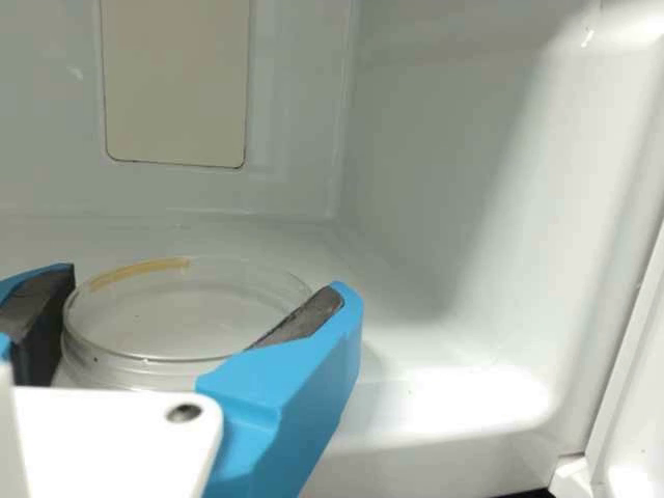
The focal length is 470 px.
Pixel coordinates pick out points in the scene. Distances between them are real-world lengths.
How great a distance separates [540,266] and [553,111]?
0.06m

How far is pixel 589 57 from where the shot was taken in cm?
15.8

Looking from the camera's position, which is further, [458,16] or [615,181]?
[458,16]

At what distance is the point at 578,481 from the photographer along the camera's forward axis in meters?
0.17

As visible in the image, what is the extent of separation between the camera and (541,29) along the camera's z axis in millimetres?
179

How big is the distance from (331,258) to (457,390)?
140mm

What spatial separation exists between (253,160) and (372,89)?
0.10 meters

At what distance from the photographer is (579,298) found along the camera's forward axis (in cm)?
16.2

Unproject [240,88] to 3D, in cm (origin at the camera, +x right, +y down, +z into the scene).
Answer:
(-6.6, -11.5, 33.7)

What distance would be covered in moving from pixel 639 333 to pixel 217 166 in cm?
28.9

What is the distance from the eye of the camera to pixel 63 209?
342mm

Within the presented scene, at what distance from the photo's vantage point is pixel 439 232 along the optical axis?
246 mm

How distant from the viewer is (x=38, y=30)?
1.000 feet

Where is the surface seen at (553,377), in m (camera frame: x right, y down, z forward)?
(0.081, 0.047, 0.172)

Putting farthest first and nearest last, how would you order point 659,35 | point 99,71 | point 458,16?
point 99,71, point 458,16, point 659,35

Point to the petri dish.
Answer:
(144, 349)

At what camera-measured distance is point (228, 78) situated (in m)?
0.33

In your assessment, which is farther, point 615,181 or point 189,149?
point 189,149
